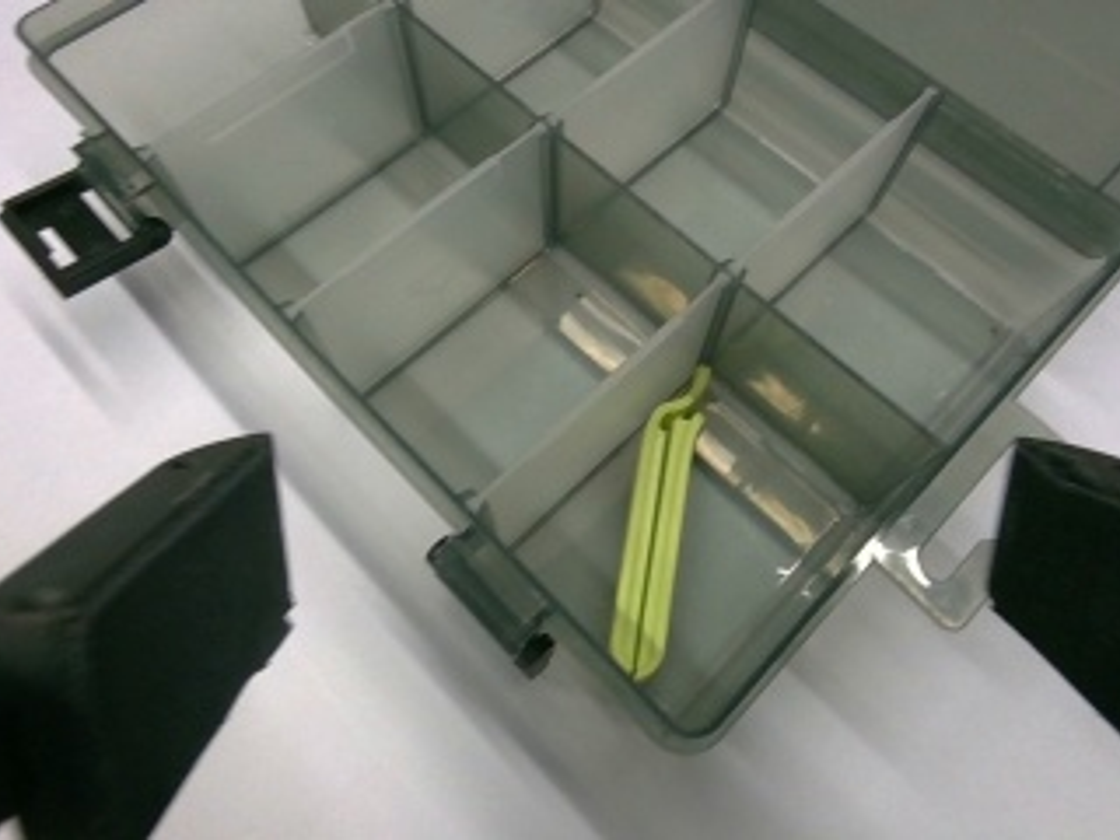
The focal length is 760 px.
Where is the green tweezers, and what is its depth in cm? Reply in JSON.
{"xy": [656, 526], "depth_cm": 15.5}
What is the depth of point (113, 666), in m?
0.06
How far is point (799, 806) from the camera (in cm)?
14.1
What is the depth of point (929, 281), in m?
0.18
